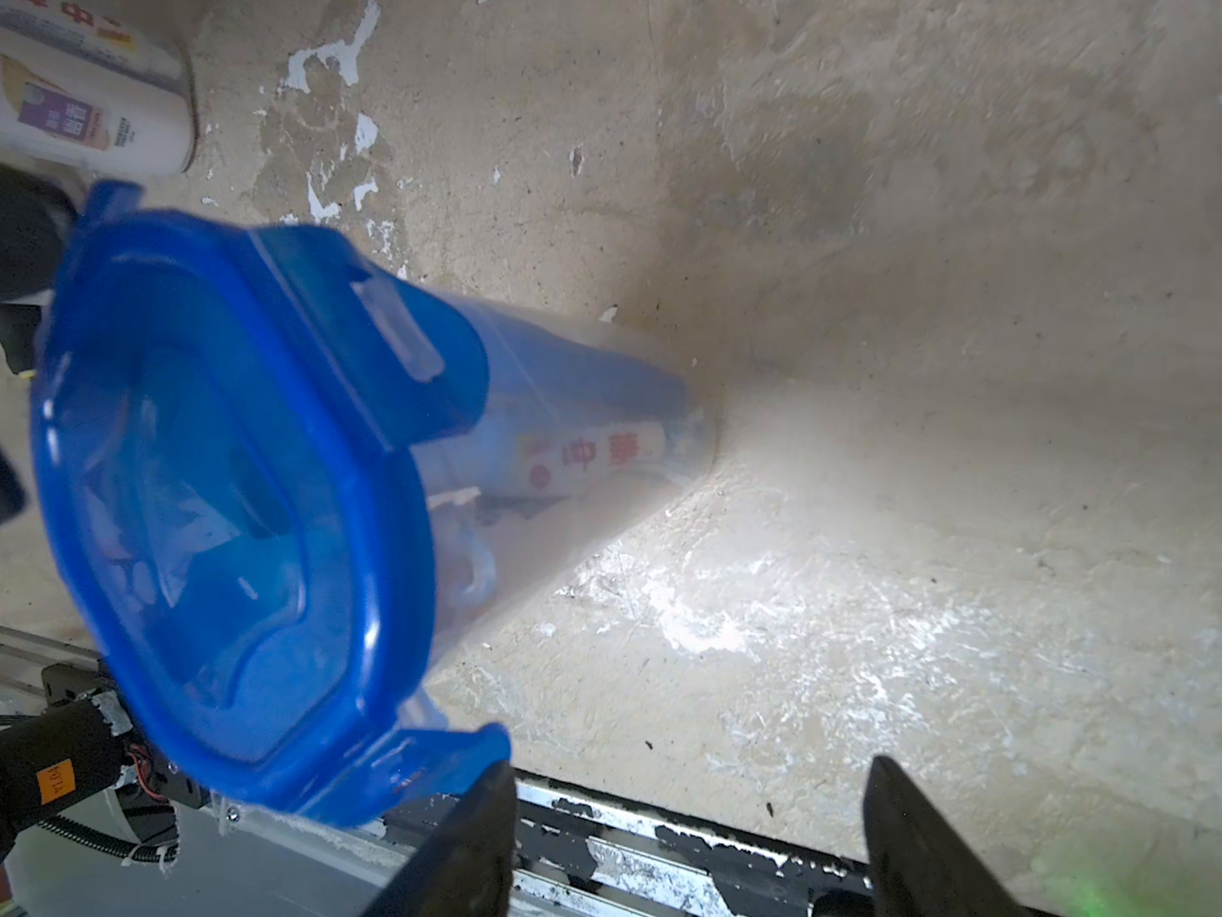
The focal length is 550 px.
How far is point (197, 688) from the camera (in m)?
0.09
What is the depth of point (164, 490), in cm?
8.9
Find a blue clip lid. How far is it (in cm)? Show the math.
Position in the image: (246, 371)
Edges: (250, 230), (283, 810)
Size in the image = √((283 − 250)² + (810 − 230)²) = 581 px
Actual size ≈ 7.9 cm
Distance = focal length × actual size ÷ size in the image = 550 × 7.9 ÷ 581 = 7.5 cm
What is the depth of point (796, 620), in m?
0.20
